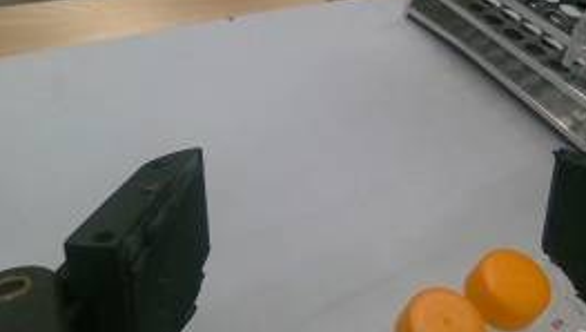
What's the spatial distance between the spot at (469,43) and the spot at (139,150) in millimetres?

290mm

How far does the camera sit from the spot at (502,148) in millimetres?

354mm

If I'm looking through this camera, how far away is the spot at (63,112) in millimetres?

321mm

